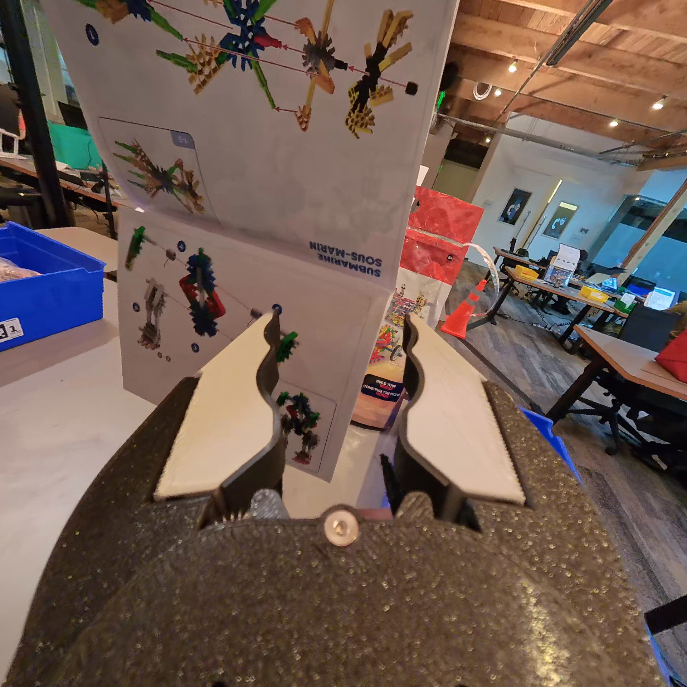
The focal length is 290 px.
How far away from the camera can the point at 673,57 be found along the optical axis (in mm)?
3546

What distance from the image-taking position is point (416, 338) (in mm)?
113

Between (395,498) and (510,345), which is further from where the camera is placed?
(510,345)

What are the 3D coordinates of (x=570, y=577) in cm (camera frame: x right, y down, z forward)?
(3.8, 4.0, 4.9)

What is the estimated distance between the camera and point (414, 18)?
9.3 centimetres

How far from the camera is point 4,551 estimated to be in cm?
23.6

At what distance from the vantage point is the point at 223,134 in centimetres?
13.0

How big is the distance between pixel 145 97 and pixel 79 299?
0.460 metres

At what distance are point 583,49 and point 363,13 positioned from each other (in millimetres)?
6184

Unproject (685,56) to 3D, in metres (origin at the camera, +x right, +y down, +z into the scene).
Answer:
(4.117, -3.450, 3.468)

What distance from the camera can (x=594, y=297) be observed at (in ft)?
12.180

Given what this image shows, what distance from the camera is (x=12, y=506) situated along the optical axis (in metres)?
0.262

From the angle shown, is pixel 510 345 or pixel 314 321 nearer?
pixel 314 321

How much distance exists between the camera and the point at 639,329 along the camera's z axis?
222.0 centimetres

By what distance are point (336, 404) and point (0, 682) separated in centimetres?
28.3

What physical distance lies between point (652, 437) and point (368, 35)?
3.585 m

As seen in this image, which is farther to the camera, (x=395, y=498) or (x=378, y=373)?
(x=378, y=373)

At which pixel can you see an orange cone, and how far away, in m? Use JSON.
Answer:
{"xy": [464, 312], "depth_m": 3.178}
